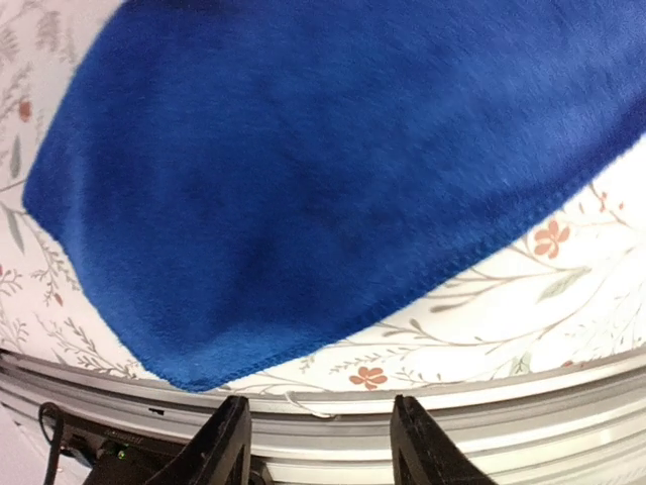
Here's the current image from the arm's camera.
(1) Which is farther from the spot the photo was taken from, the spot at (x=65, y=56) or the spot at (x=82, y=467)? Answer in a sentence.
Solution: Comparing how far the spot at (x=65, y=56) and the spot at (x=82, y=467) are from the camera, the farther is the spot at (x=82, y=467).
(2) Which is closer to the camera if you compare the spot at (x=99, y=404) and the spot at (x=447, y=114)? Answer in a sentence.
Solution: The nearer to the camera, of the spot at (x=99, y=404) and the spot at (x=447, y=114), is the spot at (x=447, y=114).
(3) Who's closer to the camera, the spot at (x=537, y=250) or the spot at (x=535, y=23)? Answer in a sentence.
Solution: Of the spot at (x=537, y=250) and the spot at (x=535, y=23), nearest the camera position is the spot at (x=535, y=23).
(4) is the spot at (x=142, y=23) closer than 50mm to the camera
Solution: No
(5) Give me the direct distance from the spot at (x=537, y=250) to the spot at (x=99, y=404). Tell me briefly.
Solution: Straight-line distance, the spot at (x=537, y=250) to the spot at (x=99, y=404): 288mm.
